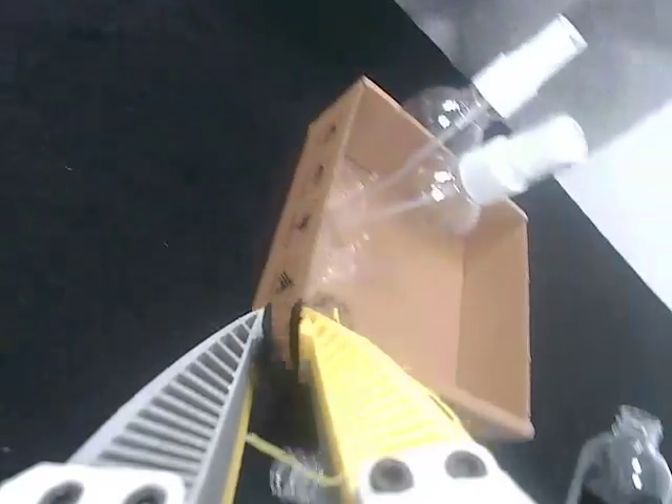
Is the white cap @ (498, 170) narrow enough to fit between gripper fingers that open to 10 mm? Answer: no
If the cardboard box @ (448, 315) stays put, does the white cap @ (498, 170) need a nudge closer to the camera or farther from the camera to meet it? Answer: farther
Would a robot that picked up the bottle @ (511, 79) and carried it to the cardboard box @ (448, 315) need to move it farther from the camera or closer to the camera? Answer: farther
